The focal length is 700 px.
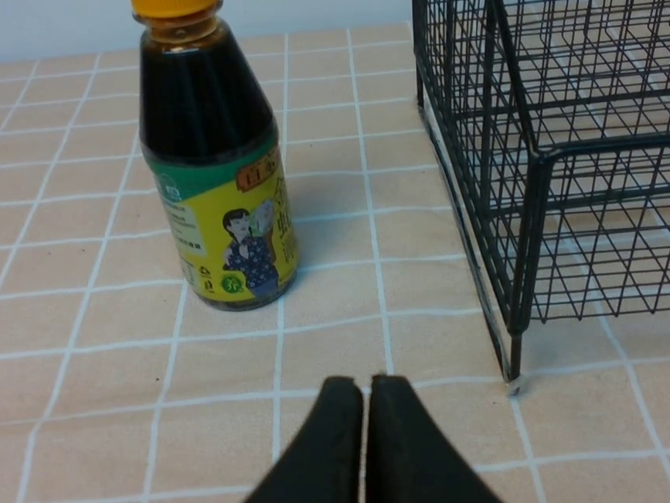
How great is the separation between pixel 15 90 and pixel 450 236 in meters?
0.355

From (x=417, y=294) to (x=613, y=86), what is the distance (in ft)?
0.750

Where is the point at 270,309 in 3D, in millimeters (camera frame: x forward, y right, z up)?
(330, -30, -28)

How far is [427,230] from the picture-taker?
14.36 inches

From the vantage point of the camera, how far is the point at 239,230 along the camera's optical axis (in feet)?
0.965

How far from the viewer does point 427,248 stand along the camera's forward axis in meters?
0.354

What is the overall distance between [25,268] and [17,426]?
10.4cm

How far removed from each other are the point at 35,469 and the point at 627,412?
0.231m

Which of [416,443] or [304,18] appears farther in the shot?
[304,18]

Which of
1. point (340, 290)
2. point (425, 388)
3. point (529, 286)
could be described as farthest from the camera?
point (340, 290)

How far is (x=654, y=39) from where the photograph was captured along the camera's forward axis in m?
0.478

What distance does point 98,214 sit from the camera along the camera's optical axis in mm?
399

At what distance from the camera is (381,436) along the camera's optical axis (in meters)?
0.094

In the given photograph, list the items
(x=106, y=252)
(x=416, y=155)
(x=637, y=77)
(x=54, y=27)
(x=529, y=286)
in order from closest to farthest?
1. (x=529, y=286)
2. (x=106, y=252)
3. (x=416, y=155)
4. (x=637, y=77)
5. (x=54, y=27)

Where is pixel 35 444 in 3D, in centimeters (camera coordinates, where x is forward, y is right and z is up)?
(28.3, -11.9, -7.7)

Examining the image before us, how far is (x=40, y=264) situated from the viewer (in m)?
0.369

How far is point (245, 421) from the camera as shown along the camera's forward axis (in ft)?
0.930

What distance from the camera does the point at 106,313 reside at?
33.7 centimetres

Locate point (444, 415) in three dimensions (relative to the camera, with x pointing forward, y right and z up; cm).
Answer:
(27.7, 4.4, -6.6)

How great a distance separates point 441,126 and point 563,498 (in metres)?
0.214

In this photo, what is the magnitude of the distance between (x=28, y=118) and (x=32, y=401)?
0.846 feet

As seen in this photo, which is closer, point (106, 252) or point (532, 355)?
point (532, 355)

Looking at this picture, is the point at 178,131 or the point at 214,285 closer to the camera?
the point at 178,131
